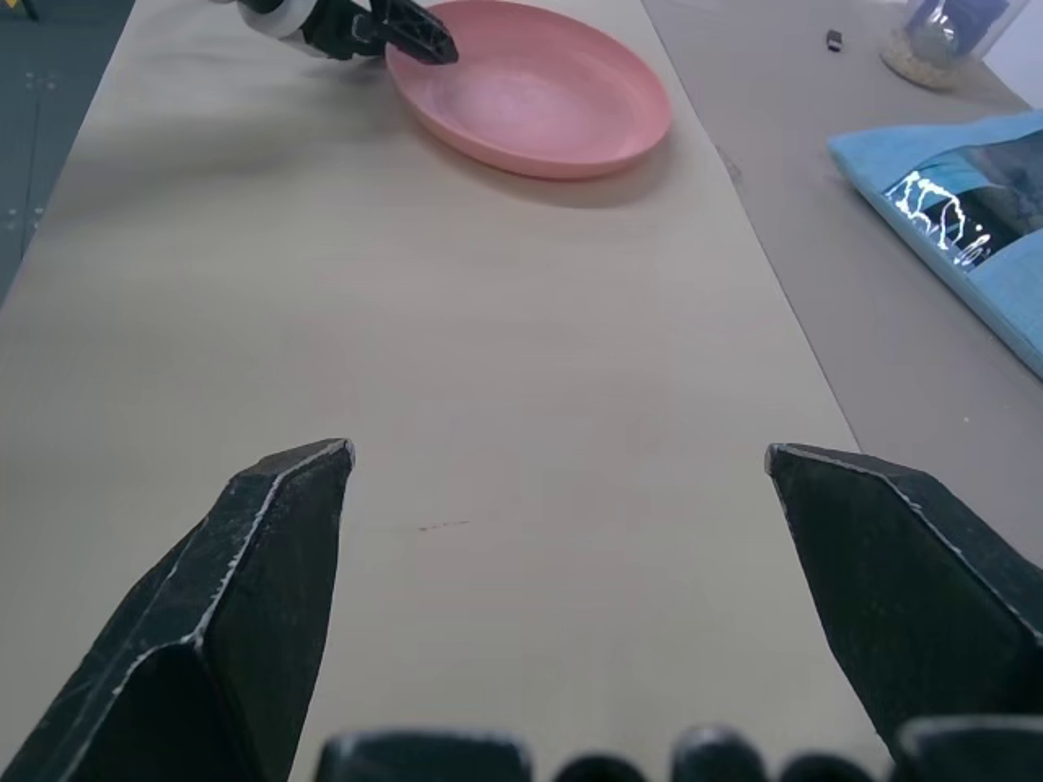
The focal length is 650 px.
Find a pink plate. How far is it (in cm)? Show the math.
Location: (548, 98)
Opposite edges: (387, 50), (665, 129)
Apparent size = √((665 - 387)² + (129 - 50)²) = 289 px
Physical size ≈ 20.3 cm
Depth = focal length × physical size / apparent size = 650 × 20.3 / 289 = 45.7 cm
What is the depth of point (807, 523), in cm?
9.1
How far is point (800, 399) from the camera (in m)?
0.354
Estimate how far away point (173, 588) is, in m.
0.060
